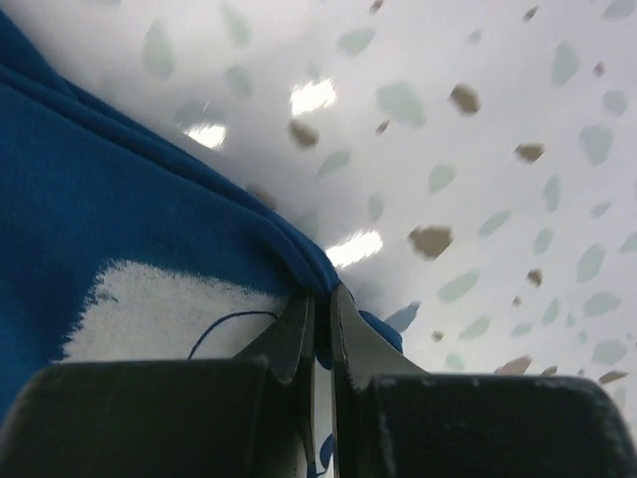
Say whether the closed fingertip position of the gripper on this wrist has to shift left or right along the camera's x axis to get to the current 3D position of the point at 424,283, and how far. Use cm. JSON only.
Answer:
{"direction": "right", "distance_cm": 4.5}

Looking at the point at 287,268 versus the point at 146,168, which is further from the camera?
the point at 287,268

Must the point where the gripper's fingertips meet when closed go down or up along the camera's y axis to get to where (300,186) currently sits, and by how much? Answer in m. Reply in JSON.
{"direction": "up", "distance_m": 0.040}

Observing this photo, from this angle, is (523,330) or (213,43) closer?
(213,43)

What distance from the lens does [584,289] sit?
0.20 m

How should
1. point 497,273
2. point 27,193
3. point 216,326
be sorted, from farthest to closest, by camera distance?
point 497,273, point 216,326, point 27,193

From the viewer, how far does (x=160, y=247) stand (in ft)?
0.47

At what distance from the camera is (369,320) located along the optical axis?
0.17m

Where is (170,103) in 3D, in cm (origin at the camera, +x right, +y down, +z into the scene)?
(-5.4, -4.9, 13.4)

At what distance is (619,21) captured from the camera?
0.15 m

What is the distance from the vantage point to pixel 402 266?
0.561ft

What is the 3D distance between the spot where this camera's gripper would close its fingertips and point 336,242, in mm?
23

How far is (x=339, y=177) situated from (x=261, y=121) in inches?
1.42

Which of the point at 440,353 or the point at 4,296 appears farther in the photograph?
the point at 440,353

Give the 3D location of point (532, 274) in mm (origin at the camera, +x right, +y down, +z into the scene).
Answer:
(99, 14, 186)

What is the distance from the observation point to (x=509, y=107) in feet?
0.52

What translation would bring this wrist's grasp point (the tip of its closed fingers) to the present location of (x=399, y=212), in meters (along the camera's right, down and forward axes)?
(0.032, -0.031, 0.013)

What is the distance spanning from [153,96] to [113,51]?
1.7 centimetres

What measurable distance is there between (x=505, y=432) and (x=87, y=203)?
0.14 m

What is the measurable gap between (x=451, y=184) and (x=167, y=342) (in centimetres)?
13.2

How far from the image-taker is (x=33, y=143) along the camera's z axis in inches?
4.87

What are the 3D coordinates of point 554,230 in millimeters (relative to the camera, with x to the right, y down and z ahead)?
(106, -7, 181)

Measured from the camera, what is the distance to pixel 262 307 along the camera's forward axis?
158 mm

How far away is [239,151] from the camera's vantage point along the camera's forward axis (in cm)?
14.3

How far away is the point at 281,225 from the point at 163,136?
5.2 cm

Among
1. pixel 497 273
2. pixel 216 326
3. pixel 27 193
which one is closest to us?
pixel 27 193

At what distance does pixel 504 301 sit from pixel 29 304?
0.20 metres
